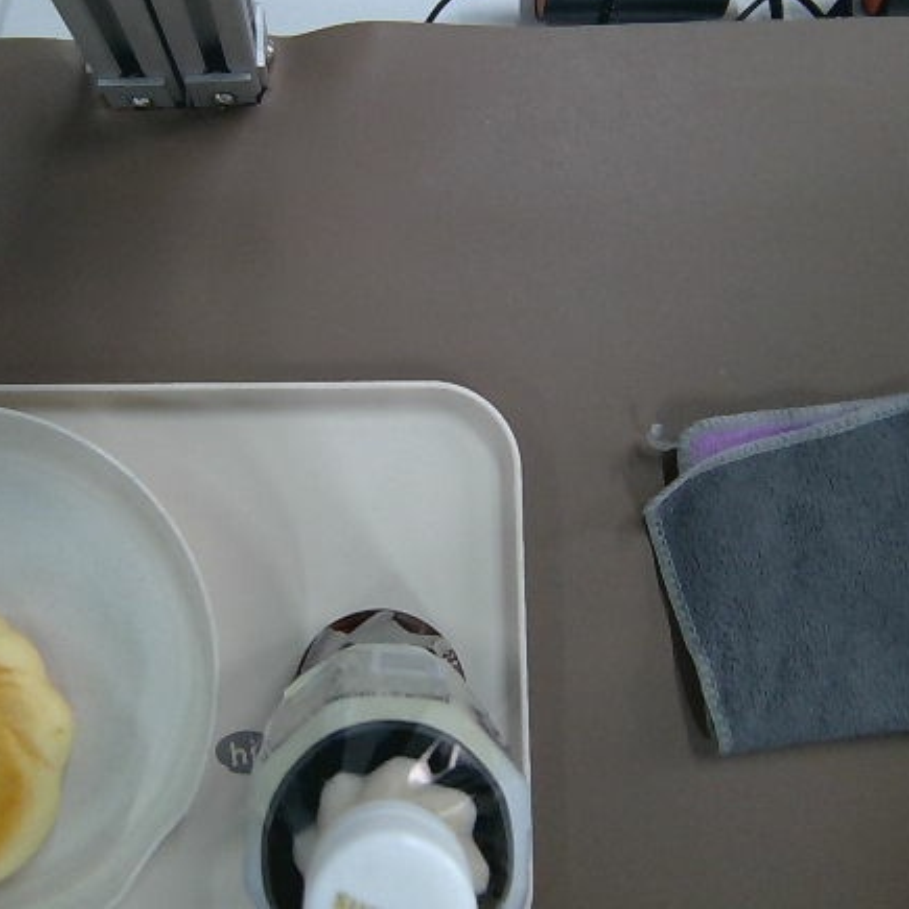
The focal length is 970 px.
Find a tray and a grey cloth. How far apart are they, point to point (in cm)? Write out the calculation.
Tray: pixel (377, 456), depth ≈ 38.2 cm
Grey cloth: pixel (834, 558), depth ≈ 37.1 cm
Gap across the image ≈ 18.0 cm
Depth gap = 38.2 − 37.1 = 1.1 cm
Distance = √(gap across the image² + depth gap²) = √(18.0² + 1.1²) = 18.0 cm
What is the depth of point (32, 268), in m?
0.392
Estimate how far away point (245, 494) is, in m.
0.380
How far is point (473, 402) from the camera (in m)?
0.379
